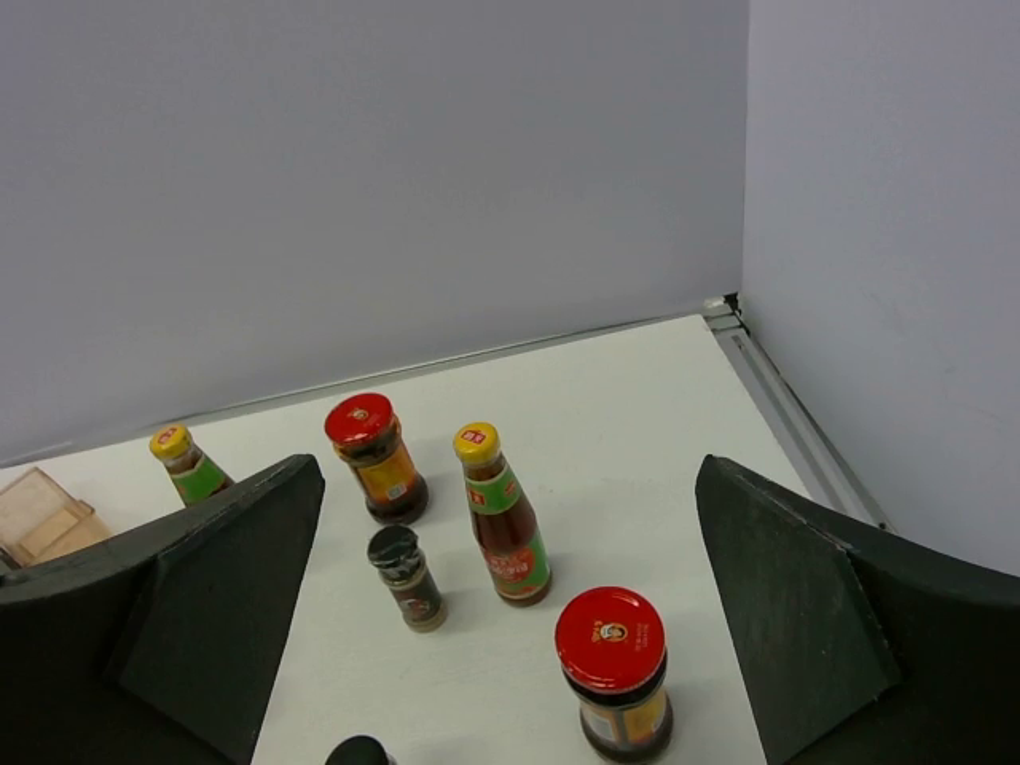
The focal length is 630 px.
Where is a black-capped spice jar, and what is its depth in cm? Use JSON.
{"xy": [394, 553], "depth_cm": 48.9}
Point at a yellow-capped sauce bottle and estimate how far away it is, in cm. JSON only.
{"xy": [504, 521], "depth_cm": 48.0}
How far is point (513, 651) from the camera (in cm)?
51.7
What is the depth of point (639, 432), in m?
0.674
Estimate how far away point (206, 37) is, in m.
0.600
